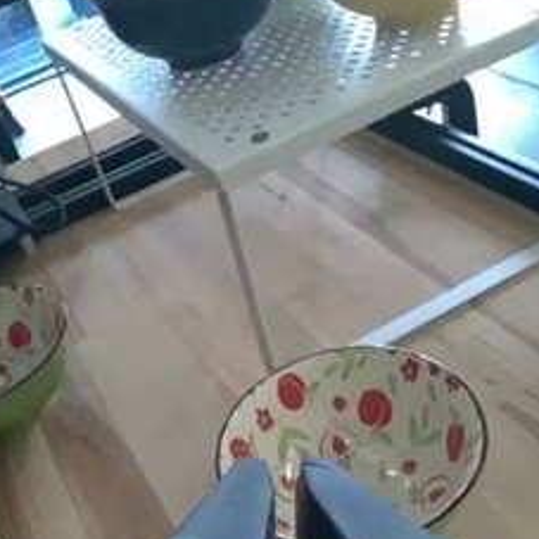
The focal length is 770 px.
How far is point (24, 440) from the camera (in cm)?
48.9
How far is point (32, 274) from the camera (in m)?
0.64
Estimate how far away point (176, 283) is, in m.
0.58
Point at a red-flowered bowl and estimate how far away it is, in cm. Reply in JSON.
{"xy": [369, 409], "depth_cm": 39.7}
